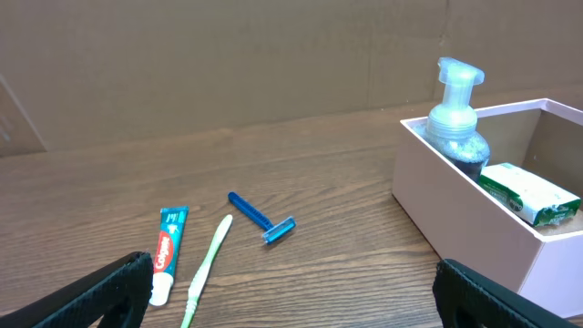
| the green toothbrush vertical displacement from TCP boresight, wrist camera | Down by 158 mm |
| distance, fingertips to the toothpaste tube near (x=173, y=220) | 299 mm |
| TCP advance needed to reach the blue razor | 189 mm |
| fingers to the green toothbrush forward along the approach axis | 127 mm |
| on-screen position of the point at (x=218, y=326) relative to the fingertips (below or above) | Below |
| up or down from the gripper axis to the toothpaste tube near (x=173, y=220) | Down |
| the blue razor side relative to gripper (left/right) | Left |
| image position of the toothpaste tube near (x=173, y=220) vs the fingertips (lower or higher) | Higher |
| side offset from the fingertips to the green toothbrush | Left by 91 mm |
